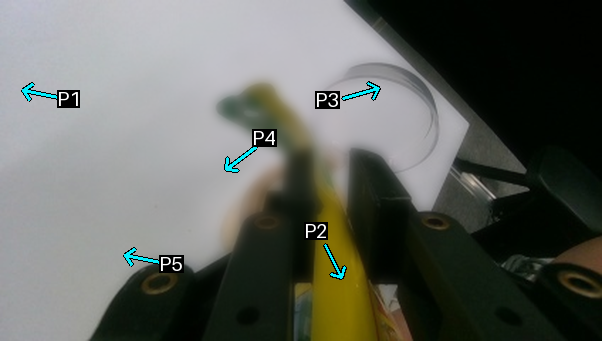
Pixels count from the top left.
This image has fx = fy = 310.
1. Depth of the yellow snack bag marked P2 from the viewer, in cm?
Approx. 8.3 centimeters.
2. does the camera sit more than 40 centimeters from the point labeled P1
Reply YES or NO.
NO.
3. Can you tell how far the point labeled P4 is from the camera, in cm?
Approx. 29.8 centimeters.
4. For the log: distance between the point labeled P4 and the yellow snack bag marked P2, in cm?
Approx. 23.2 centimeters.
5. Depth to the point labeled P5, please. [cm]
Approx. 24.4 centimeters.
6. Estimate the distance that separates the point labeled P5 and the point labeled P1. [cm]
Approx. 16.0 centimeters.
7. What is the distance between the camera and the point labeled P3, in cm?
Approx. 17.5 centimeters.
